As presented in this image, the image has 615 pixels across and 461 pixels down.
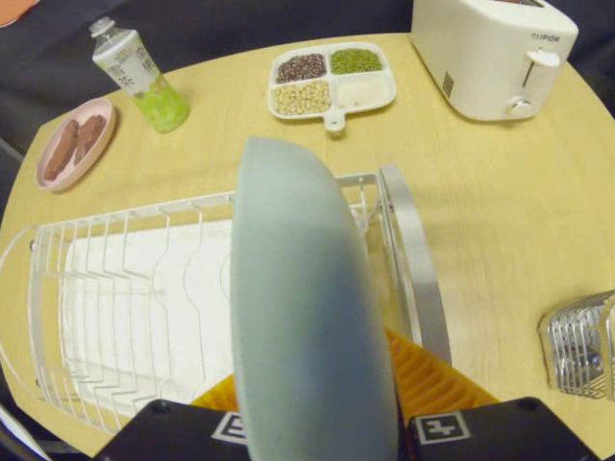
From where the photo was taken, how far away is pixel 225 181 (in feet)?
1.10

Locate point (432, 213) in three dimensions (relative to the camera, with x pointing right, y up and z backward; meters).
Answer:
(0.122, 0.018, -0.284)

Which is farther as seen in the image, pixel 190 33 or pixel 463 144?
pixel 190 33

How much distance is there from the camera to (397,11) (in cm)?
37.0

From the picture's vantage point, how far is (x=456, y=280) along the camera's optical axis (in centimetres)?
25.5

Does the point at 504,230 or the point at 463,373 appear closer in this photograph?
the point at 463,373

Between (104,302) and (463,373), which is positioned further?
(104,302)

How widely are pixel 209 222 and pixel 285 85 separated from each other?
0.22 m

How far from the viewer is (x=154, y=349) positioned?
275mm

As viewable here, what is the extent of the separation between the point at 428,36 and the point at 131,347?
56.3 cm

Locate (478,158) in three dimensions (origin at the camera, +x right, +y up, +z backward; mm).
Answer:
(187, 90, -297)

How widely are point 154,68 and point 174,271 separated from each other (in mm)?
274

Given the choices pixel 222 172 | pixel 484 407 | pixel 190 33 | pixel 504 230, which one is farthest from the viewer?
pixel 190 33

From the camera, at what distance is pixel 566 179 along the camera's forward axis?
0.27 metres

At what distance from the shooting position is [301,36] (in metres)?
0.44

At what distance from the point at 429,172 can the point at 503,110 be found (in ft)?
0.41

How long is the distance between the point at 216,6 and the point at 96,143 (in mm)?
318

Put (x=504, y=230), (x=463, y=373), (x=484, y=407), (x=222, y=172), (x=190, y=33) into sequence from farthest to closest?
(x=190, y=33), (x=222, y=172), (x=504, y=230), (x=463, y=373), (x=484, y=407)

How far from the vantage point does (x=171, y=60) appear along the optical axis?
1.516ft

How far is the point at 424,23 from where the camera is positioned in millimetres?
299

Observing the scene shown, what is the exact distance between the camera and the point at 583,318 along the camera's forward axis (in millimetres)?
170

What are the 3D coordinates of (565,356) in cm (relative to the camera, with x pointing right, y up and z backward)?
(21.7, -13.4, -17.5)

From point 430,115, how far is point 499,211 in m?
0.16
